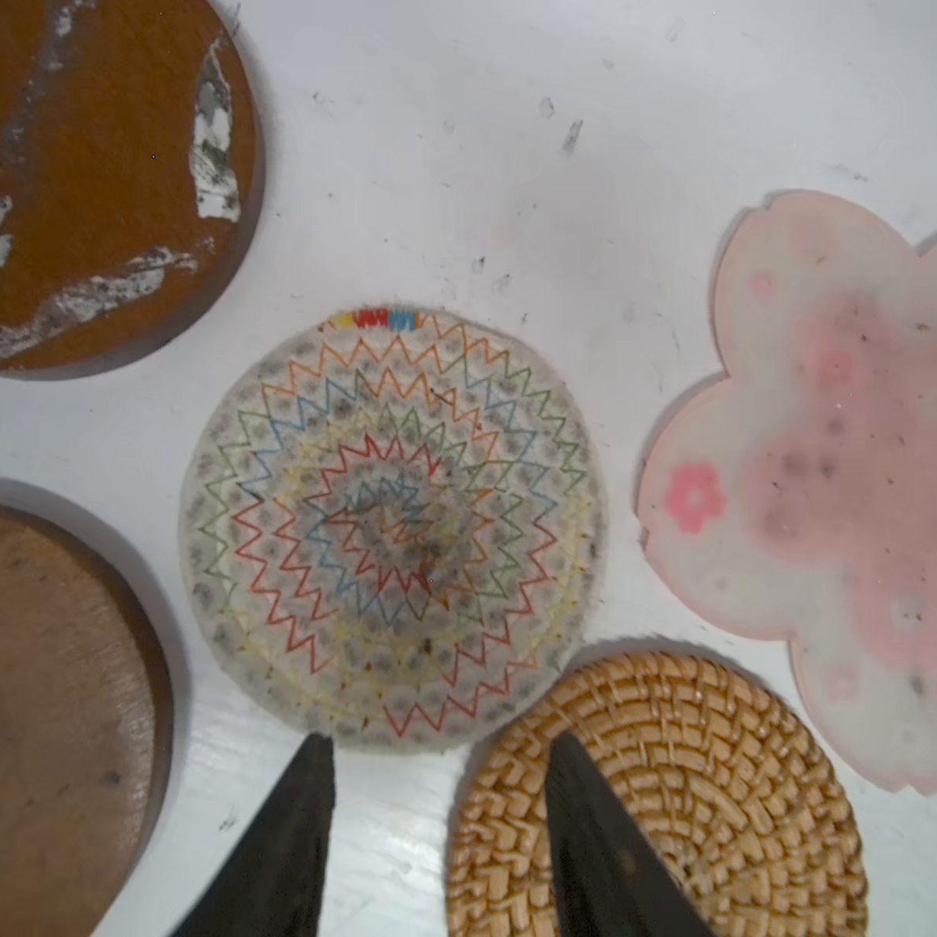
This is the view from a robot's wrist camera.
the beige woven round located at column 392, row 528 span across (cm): 11.0
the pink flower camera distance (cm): 14.8
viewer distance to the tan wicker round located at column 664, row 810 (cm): 13.2
